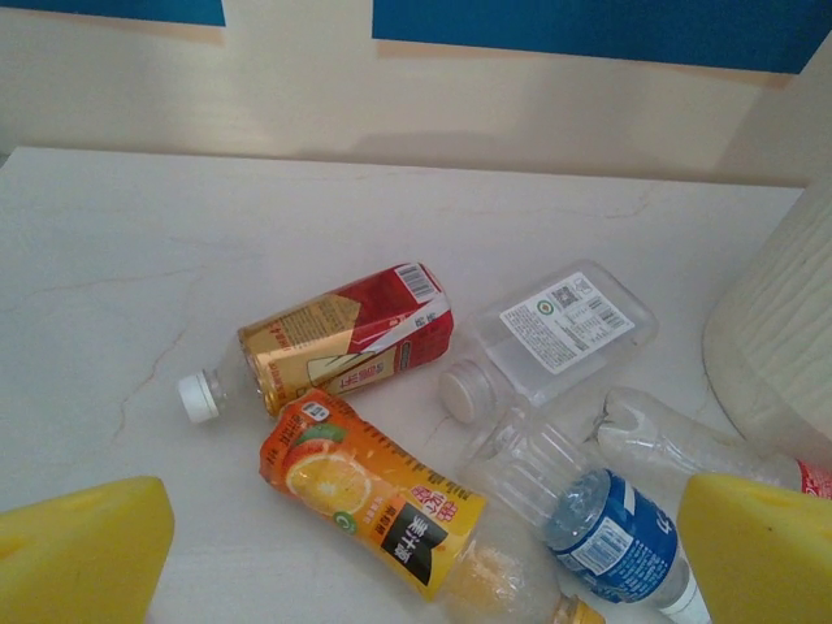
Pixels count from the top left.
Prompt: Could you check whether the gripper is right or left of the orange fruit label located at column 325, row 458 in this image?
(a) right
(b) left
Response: a

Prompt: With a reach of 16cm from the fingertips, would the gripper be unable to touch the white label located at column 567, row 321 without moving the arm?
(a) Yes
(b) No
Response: a

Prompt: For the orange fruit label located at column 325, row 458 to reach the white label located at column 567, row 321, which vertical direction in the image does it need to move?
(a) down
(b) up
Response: b

